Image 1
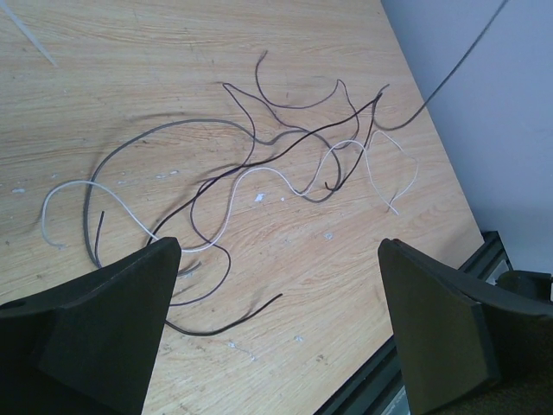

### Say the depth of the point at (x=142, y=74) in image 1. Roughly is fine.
around 360 mm

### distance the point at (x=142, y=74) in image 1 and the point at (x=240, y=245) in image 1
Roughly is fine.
around 212 mm

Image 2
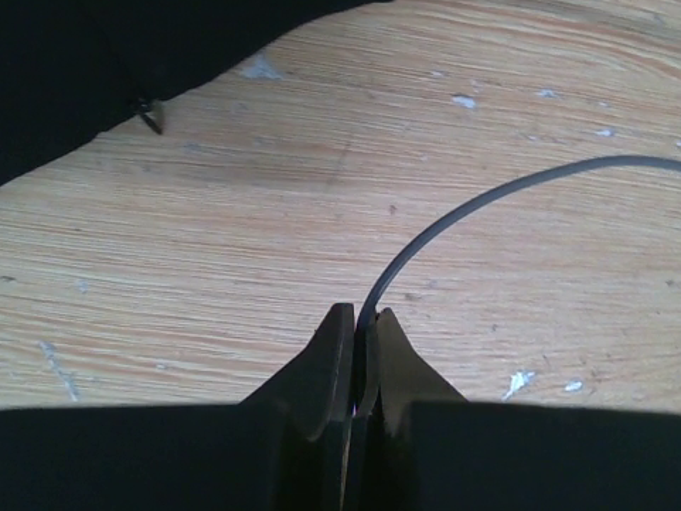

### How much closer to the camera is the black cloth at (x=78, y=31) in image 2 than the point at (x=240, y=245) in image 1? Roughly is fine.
229 mm

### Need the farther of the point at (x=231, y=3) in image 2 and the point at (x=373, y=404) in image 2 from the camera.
the point at (x=231, y=3) in image 2

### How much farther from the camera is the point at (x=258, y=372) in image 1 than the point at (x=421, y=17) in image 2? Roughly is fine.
172 mm

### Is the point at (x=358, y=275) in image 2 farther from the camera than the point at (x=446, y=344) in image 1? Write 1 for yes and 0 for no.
1

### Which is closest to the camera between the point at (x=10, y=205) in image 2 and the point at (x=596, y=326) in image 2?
the point at (x=10, y=205) in image 2

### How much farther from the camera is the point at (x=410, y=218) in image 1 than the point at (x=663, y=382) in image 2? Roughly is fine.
358 mm

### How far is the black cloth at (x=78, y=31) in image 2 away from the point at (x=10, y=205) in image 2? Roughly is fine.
around 66 mm

